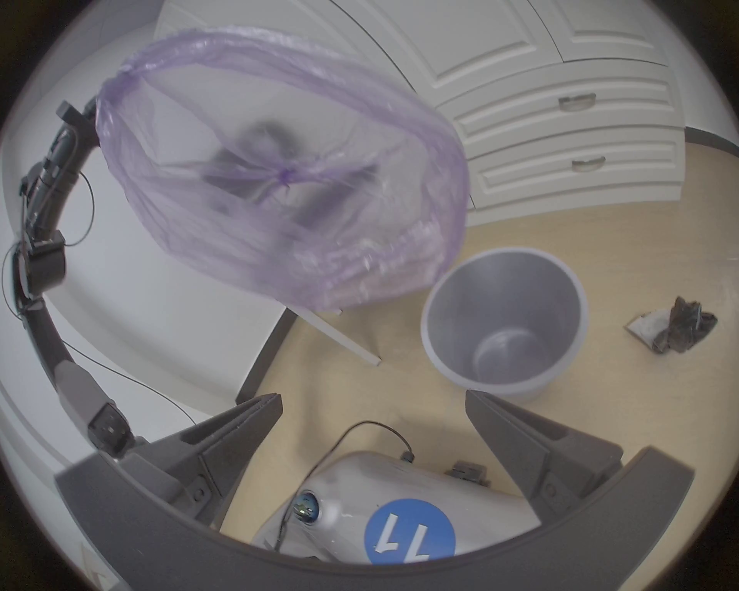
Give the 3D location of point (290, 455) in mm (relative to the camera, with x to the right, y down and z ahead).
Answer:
(-292, 592, 590)

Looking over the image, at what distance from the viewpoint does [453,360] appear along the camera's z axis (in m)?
0.33

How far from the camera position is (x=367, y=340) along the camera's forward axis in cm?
72.1

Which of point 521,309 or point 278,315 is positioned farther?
point 278,315

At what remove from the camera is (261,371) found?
40.07 inches

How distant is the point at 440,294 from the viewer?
12.80 inches

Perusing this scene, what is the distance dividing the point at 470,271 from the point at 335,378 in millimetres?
596

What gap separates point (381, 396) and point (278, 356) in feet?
2.58

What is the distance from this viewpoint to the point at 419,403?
458 mm

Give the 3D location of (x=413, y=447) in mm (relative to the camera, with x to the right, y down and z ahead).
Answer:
(103, 353, 393)

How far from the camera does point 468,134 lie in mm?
434

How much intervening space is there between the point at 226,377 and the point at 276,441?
43.6 cm

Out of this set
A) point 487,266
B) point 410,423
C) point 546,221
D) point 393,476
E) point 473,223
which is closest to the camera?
point 393,476

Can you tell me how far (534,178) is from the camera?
0.44 m

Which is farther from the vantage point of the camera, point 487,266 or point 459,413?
point 459,413

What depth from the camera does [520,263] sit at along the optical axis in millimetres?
271

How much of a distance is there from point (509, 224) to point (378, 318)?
0.59 metres

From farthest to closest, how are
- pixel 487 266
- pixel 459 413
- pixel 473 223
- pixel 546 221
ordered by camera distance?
1. pixel 473 223
2. pixel 546 221
3. pixel 459 413
4. pixel 487 266

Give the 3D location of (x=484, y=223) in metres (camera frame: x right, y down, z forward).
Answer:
(0.440, -0.277, 0.675)

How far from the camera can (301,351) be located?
3.142 feet

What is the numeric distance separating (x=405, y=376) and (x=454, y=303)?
0.945 feet

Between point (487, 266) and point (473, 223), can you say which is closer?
point (487, 266)

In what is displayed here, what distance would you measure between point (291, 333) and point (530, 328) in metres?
1.14
